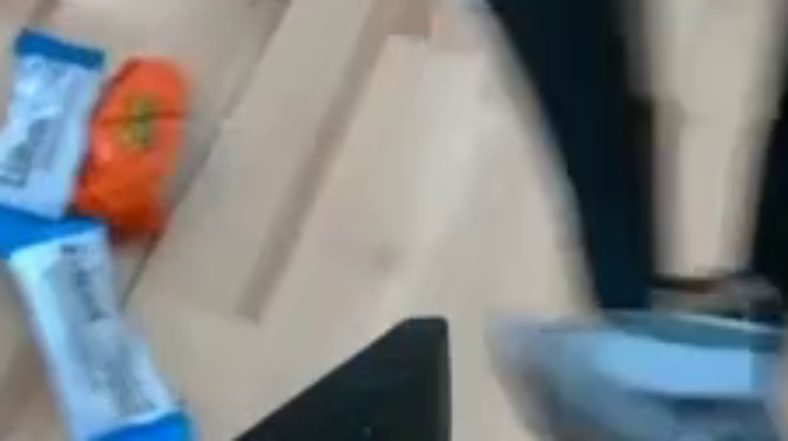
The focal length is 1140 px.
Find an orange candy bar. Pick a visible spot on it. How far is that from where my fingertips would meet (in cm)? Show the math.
Where the fingertips would meet: pixel (654, 370), depth ≈ 11.0 cm
Orange candy bar: pixel (138, 113), depth ≈ 40.5 cm
Ahead = object depth - fingertip depth = 40.5 - 11.0 = 29.5 cm
Right of the fingertips ≈ -15.7 cm
Down from the fingertips ≈ -4.0 cm
Distance = sqrt(ahead^2 + right^2 + down^2) = sqrt(29.5^2 + (-15.7)^2 + (-4.0)^2) = 33.7 cm
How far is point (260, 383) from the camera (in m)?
0.37
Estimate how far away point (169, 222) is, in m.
0.40
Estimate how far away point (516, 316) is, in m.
0.42
